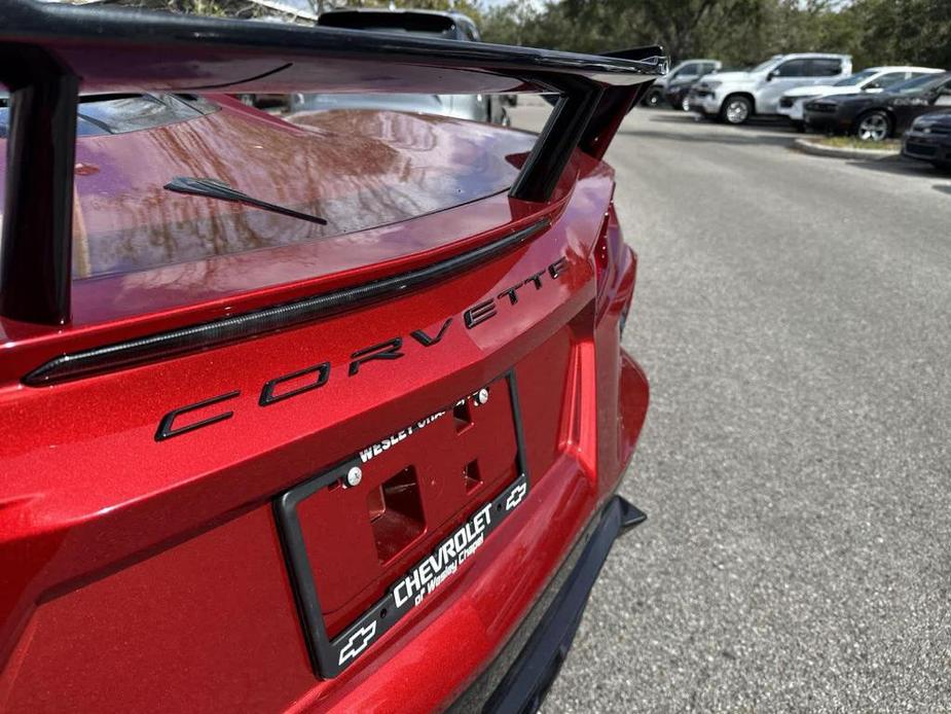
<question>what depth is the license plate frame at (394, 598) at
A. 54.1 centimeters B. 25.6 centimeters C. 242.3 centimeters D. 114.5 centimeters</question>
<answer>D. 114.5 centimeters</answer>
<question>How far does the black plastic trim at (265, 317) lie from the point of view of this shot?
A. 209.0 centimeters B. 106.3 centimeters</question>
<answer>B. 106.3 centimeters</answer>
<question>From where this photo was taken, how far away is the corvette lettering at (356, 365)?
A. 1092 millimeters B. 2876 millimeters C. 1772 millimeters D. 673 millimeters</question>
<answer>A. 1092 millimeters</answer>
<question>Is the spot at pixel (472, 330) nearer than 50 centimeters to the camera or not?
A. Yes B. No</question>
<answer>B. No</answer>
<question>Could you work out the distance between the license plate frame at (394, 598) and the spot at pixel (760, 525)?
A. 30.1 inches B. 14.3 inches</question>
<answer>A. 30.1 inches</answer>
